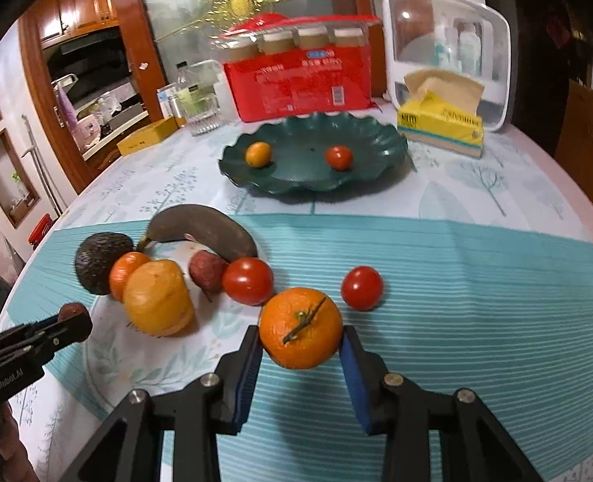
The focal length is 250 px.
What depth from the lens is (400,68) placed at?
35.4 cm

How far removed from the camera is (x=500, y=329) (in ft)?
0.40

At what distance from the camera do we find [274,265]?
0.647ft

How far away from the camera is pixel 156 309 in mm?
137

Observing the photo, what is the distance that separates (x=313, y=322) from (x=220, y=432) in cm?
5.8

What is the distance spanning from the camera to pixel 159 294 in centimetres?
13.9

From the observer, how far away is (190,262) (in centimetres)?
17.8

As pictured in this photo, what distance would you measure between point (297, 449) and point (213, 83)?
2.328ft

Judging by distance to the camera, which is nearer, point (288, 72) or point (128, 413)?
point (128, 413)

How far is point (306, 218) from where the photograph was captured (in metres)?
0.23

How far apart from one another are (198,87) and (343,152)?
1.769 feet

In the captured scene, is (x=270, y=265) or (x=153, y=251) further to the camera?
(x=153, y=251)

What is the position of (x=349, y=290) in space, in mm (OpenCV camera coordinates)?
(32, 30, 148)

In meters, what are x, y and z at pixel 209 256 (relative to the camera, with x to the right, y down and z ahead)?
(-0.063, 0.011, 0.176)

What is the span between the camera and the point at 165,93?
61.4 centimetres

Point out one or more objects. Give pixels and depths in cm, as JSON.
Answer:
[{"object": "worktop", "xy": [464, 313], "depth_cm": 13.9}, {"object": "tangerine", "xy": [299, 327], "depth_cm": 9.7}]

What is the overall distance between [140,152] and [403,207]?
67.3 cm
